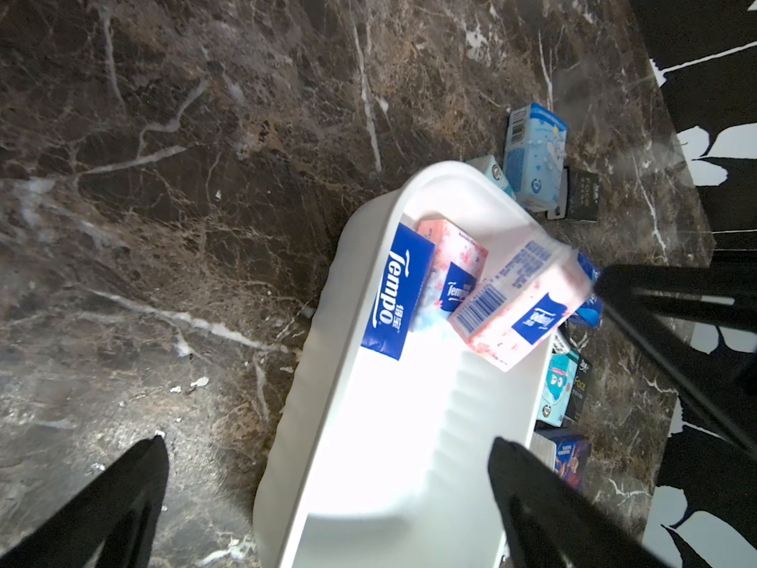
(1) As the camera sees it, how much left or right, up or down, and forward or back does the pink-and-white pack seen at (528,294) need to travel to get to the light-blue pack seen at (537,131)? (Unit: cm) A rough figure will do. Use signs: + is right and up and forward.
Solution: (6, 12, 8)
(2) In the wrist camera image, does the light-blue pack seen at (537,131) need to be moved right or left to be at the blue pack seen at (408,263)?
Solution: left
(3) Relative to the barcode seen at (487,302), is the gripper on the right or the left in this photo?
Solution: left
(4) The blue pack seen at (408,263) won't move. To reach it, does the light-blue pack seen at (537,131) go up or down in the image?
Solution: down
